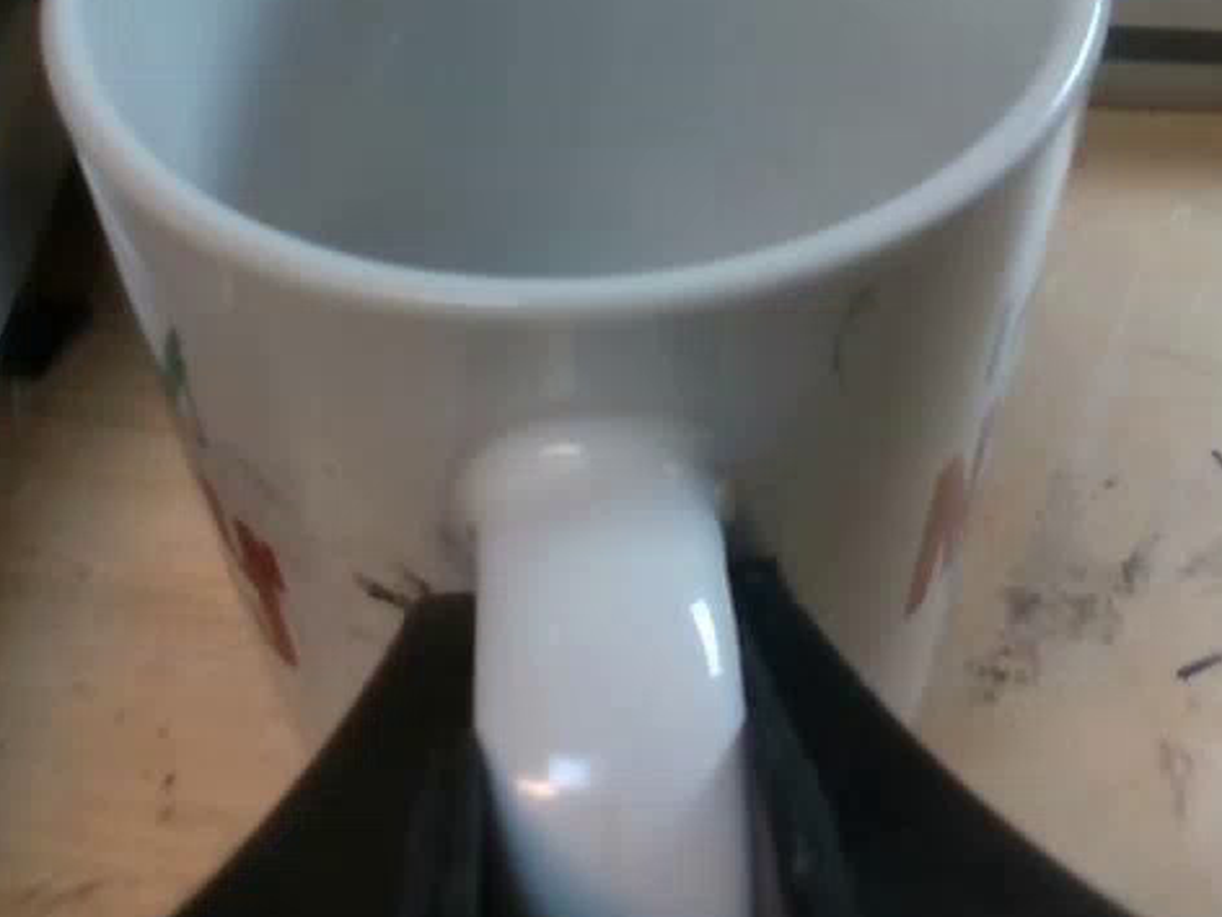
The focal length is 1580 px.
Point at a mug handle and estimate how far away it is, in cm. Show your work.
Pixel: (609, 687)
Edges: (476, 689), (739, 673)
Apparent size = √((739 - 476)² + (689 - 673)²) = 263 px
Physical size ≈ 1.5 cm
Depth = focal length × physical size / apparent size = 1580 × 1.5 / 263 = 9.0 cm
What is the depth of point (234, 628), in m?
0.24
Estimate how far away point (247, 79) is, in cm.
15.9
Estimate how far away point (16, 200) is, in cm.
26.2
